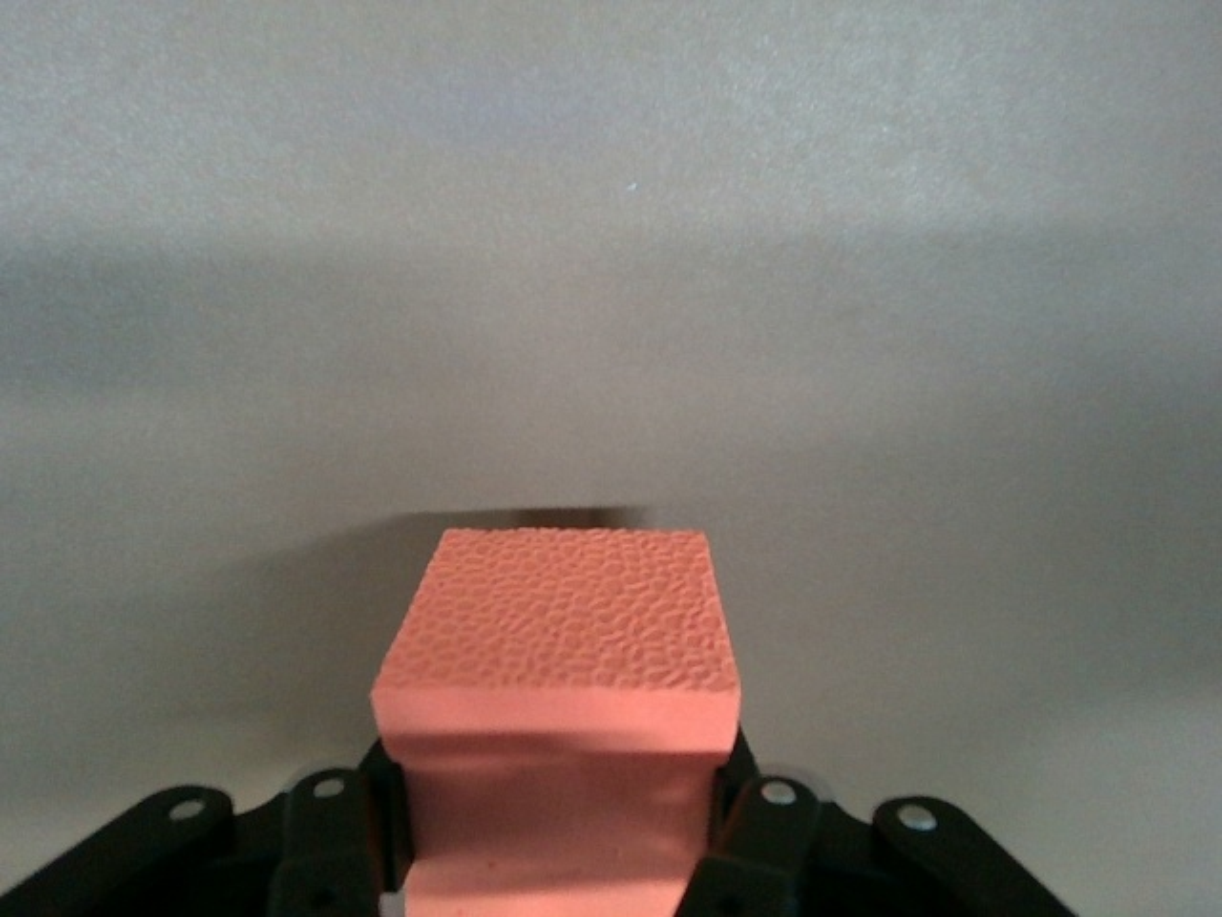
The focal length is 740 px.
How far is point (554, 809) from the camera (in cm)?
12.4
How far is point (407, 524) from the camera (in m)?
0.187
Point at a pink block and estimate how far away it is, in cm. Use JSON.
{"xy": [558, 682], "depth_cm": 11.8}
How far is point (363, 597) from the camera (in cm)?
19.2
